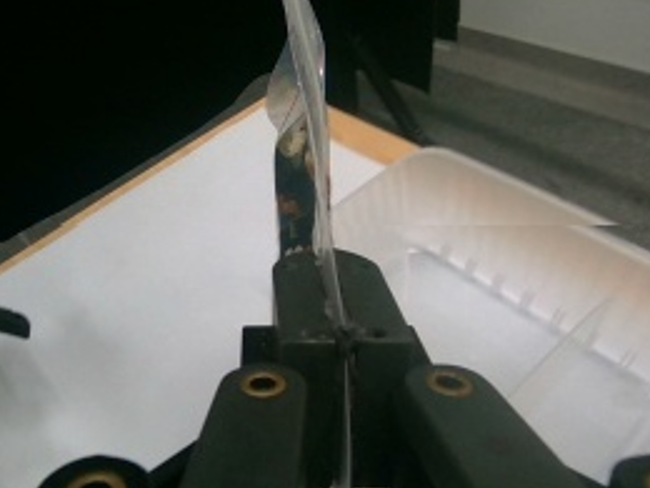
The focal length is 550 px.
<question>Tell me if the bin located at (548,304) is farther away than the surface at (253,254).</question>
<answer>nope</answer>
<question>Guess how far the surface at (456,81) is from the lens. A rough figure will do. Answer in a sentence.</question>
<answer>The camera sees the surface at (456,81) at a depth of 1829 millimeters.</answer>
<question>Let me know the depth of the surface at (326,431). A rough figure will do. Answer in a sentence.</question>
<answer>The camera sees the surface at (326,431) at a depth of 79 millimeters.</answer>
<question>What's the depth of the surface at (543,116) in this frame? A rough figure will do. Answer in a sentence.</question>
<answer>The camera sees the surface at (543,116) at a depth of 1653 millimeters.</answer>
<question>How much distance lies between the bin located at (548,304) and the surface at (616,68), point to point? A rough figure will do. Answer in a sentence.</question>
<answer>The segment joining the bin located at (548,304) and the surface at (616,68) has a length of 1535 millimeters.</answer>
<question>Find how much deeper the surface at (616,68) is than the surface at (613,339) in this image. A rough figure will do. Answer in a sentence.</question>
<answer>Taking the surface at (613,339) as the reference, the surface at (616,68) is farther away by 1283 millimeters.</answer>
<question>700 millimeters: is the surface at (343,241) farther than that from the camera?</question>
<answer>nope</answer>
